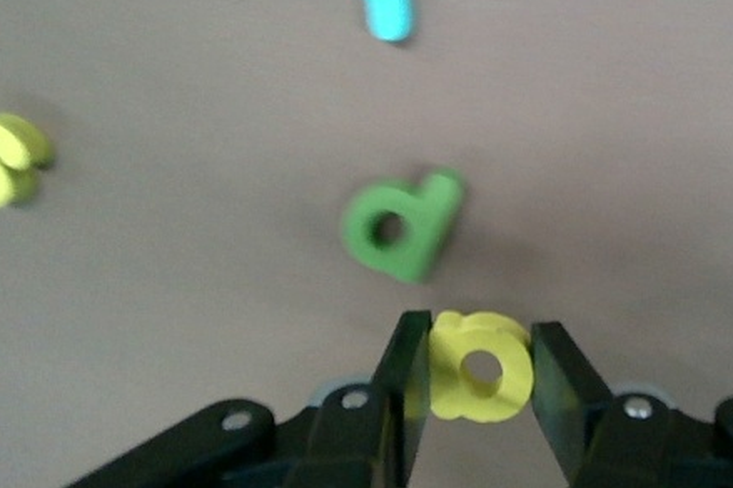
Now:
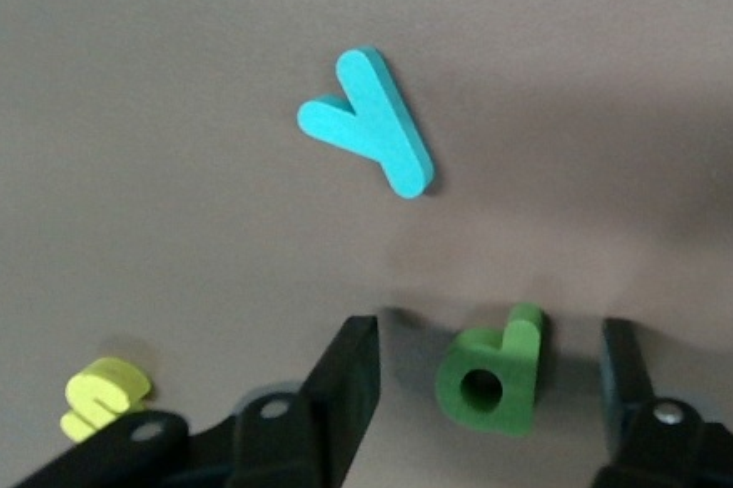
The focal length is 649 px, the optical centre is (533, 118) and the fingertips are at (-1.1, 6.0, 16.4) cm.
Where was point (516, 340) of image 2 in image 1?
[435, 198]
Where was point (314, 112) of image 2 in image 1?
out of view
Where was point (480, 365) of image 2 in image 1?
[395, 208]
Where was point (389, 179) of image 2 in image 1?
[369, 18]
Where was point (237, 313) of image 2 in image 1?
[173, 104]
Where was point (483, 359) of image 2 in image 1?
[400, 205]
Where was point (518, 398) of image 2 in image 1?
[421, 249]
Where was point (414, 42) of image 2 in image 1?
out of view
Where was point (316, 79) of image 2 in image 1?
out of view
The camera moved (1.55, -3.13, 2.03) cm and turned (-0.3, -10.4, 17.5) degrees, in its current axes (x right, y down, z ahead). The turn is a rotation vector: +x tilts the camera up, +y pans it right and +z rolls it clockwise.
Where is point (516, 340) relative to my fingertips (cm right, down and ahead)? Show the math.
In image 1: (435, 198)
Lens distortion: small
With the camera's turn undone = (435, 198) rotated by (0.3, 10.4, -17.5) degrees = (580, 202)
Disparity in y = 202 − 340 = -138 px
Pixels from centre = 202 − 118 = 84 px
Depth = (focal length × move down − pixels from centre × move ahead) / disparity = (649 × (-3.13) − 84 × 2.03) / (-138) = (-2031.37 − 170.52) / (-138) = -2201.89 / (-138) = 16.0 cm
Right of the camera = (x − centre x) × depth / focal length = (516 − 533) × 16.0 / 649 = -0.4 cm
Down from the camera = (y − centre y) × depth / focal length = (340 − 118) × 16.0 / 649 = 5.5 cm
Offset = (right, down, depth) − fingertips = (-0.4, 5.5, 16.0) − (-1.1, 6.0, 16.4) = (0.7, -0.5, -0.4) cm
Would the fingertips close on that exact spot? yes
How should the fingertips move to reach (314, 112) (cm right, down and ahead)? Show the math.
In image 1: out of view, so can't triangulate
Depth by eye ≈ 14.5 cm
Right of the camera = (x − centre x) × depth / focal length = (314 − 533) × 14.5 / 649 = -4.9 cm
Down from the camera = (y − centre y) × depth / focal length = (112 − 118) × 14.5 / 649 = -0.1 cm
Offset = (right, down, depth) − fingertips = (-4.9, -0.1, 14.5) − (-1.1, 6.0, 16.4) = (-3.8, -6.1, -1.9) cm
Would the fingertips close on that exact spot? no
